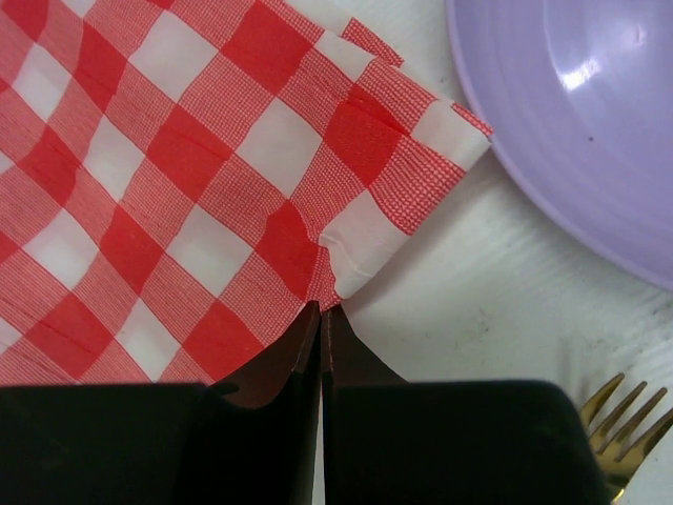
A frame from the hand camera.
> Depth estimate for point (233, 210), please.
172 millimetres
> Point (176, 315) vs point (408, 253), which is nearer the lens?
point (408, 253)
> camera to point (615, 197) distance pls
134 millimetres
